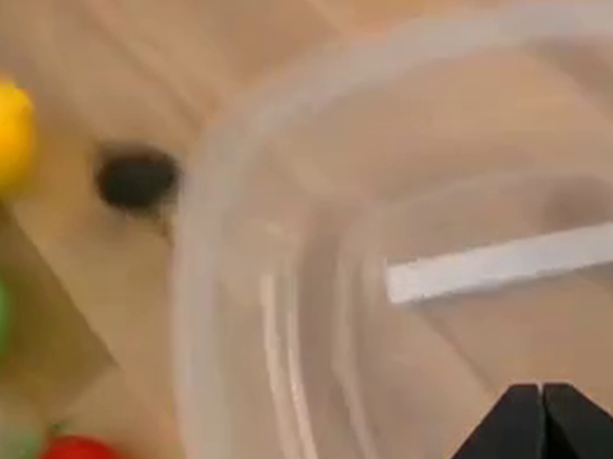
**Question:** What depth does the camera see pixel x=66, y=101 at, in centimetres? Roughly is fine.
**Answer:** 31

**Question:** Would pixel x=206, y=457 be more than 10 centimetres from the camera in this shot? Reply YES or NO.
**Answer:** YES

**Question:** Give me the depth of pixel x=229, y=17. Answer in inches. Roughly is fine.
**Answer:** 12

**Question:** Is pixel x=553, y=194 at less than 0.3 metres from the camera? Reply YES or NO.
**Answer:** YES

